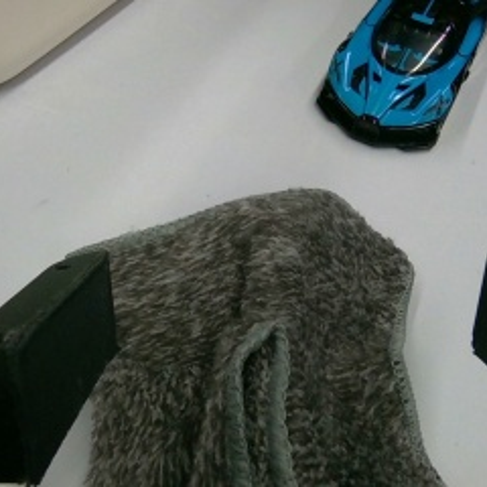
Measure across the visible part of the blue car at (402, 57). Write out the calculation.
Real span: about 6.4 cm
Endpoints: (351, 34), (460, 84)
Span in pixels = sqrt((460 - 351)^2 + (84 - 34)^2) = 120 px
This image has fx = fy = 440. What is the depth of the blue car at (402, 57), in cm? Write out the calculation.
Depth = focal length * real span / span in pixels = 440 * 6.4 / 120 = 23.5 cm
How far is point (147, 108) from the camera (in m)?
0.246
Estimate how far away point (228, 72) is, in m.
0.261
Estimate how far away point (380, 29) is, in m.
0.241
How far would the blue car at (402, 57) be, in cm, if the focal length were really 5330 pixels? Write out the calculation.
Depth = focal length * real span / span in pixels = 5330 * 6.4 / 120 = 284.3 cm
